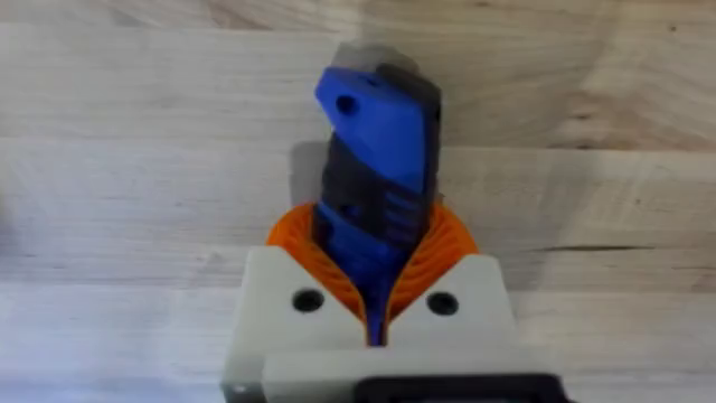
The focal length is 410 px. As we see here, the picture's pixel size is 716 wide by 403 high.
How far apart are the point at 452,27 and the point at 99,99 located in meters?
0.15

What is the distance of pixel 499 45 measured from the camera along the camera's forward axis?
165 mm

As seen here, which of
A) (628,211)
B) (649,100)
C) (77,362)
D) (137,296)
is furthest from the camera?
(77,362)

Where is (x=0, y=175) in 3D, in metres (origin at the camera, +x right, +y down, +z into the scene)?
(-0.169, -0.010, 0.191)

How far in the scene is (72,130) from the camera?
7.06 inches

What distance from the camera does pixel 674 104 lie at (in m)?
0.18

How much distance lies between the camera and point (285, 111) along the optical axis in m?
0.18

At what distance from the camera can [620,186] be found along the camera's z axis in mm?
204

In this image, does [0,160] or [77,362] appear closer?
[0,160]

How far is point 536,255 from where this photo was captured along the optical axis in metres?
0.23

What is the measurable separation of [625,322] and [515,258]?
0.334 feet

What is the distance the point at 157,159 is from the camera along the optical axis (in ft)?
0.62

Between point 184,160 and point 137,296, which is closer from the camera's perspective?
point 184,160

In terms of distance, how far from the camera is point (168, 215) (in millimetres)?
206

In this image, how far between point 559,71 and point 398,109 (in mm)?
78

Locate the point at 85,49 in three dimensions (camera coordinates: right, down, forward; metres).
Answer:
(-0.109, -0.058, 0.161)

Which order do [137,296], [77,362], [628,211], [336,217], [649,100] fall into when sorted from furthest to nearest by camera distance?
1. [77,362]
2. [137,296]
3. [628,211]
4. [649,100]
5. [336,217]

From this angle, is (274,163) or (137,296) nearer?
(274,163)

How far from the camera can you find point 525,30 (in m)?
0.16

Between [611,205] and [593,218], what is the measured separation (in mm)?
11

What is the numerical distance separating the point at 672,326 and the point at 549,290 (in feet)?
0.32

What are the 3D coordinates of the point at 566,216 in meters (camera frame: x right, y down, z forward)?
(0.107, 0.011, 0.214)

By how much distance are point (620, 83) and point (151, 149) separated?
0.683 feet
